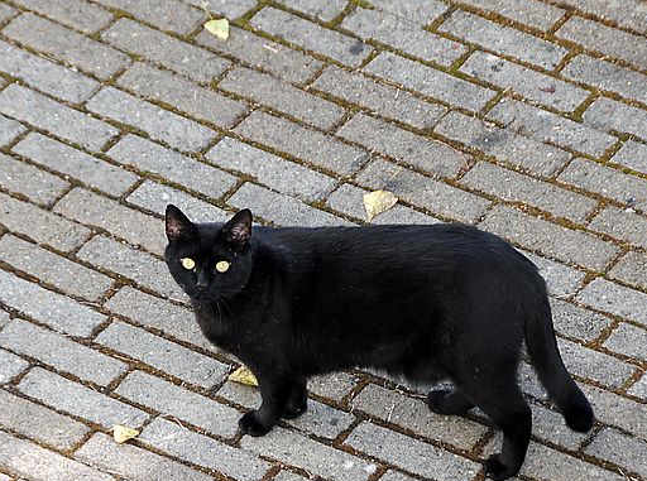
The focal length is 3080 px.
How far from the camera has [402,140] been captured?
12.7 meters

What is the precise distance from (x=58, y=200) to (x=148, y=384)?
54.1 inches

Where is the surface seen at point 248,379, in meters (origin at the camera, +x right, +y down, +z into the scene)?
(-0.27, 0.50, 11.17)

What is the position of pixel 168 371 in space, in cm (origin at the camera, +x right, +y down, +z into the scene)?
(-56, 48, 1118)

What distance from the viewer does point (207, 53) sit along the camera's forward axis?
13299 millimetres

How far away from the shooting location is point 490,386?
33.0ft

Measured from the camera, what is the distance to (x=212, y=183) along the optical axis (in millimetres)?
12312

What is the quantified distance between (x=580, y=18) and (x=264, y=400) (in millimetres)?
3575

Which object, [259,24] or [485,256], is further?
[259,24]

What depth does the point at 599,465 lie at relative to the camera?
10.6 m

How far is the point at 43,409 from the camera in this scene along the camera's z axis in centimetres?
1087

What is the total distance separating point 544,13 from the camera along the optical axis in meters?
13.6

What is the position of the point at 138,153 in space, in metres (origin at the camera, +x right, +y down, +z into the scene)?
(-0.75, -0.35, 12.53)

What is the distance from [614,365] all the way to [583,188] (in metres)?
1.33

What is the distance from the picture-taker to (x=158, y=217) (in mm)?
12115

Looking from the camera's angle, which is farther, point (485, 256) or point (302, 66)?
point (302, 66)

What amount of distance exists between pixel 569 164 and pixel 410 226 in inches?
91.8

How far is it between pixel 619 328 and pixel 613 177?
1156mm

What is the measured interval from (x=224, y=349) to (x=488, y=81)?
289 centimetres

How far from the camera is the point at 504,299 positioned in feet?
32.5
